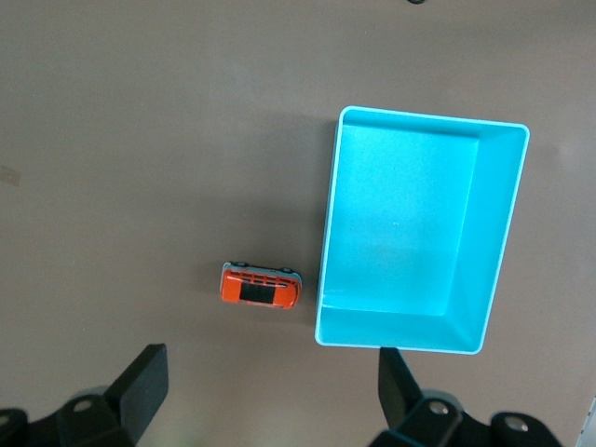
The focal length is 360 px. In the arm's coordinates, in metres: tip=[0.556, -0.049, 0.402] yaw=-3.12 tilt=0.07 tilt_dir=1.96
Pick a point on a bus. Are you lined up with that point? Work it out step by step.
Bus: pixel (261, 286)
Spot straight below the gripper: (283, 215)
Offset right in the image ≈ -0.034 m
Offset up in the image ≈ -0.095 m
Image right, in the arm's axes = (cos(yaw), sin(yaw)) = (cos(-3.12), sin(-3.12)) = (-1.000, -0.022)
Image up, in the arm's axes = (-sin(yaw), cos(yaw)) = (0.022, -1.000)
Move = offset right × image right + offset up × image up = -0.034 × (-1.000, -0.022) + (-0.095) × (0.022, -1.000) = (0.032, 0.096) m
New position = tip + move = (0.556, -0.049) + (0.032, 0.096) = (0.588, 0.047) m
Distance to move = √(0.032² + 0.096²) = 0.101 m
Lined up (within 0.02 m)? 0.101 ≥ 0.02, so no
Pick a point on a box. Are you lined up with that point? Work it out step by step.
Box: pixel (494, 241)
Spot straight below the gripper: (283, 215)
Offset right in the image ≈ 0.284 m
Offset up in the image ≈ -0.027 m
Image right, in the arm's axes = (cos(yaw), sin(yaw)) = (cos(-3.12), sin(-3.12)) = (-1.000, -0.022)
Image up, in the arm's axes = (-sin(yaw), cos(yaw)) = (0.022, -1.000)
Move = offset right × image right + offset up × image up = 0.284 × (-1.000, -0.022) + (-0.027) × (0.022, -1.000) = (-0.285, 0.021) m
New position = tip + move = (0.556, -0.049) + (-0.285, 0.021) = (0.271, -0.028) m
Distance to move = √((-0.285)² + 0.021²) = 0.286 m
Lined up (within 0.02 m)? 0.286 ≥ 0.02, so no
